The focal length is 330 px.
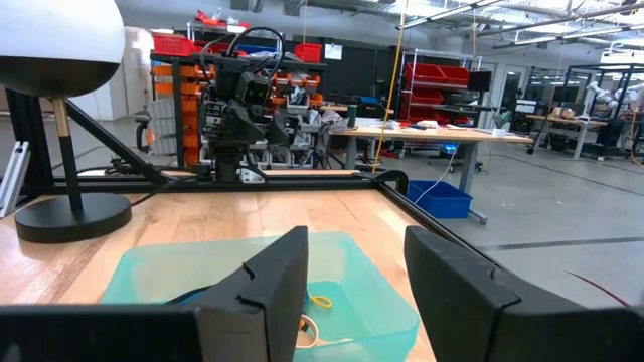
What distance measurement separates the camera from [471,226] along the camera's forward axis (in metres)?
2.674

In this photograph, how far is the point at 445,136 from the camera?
2.533 m

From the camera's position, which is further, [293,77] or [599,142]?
[599,142]

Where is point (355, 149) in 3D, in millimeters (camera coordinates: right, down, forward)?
(256, -284, 2698)

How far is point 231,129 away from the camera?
0.552 meters

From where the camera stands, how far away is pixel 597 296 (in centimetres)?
185.5

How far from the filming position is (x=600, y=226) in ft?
9.301

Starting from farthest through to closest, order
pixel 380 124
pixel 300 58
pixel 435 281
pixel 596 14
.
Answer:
1. pixel 596 14
2. pixel 380 124
3. pixel 300 58
4. pixel 435 281

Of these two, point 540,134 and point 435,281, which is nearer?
point 435,281

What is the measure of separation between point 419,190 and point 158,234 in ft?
8.842

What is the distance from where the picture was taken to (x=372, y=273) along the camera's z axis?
34.1cm

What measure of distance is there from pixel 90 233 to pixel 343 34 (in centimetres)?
521.9

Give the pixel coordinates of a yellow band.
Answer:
(317, 300)

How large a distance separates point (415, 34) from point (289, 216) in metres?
5.545

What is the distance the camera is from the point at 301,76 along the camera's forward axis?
2244 millimetres

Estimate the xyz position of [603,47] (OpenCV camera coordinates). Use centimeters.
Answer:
(462.6, -226.2, 538.0)

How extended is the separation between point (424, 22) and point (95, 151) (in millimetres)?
4998

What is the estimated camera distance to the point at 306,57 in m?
2.434
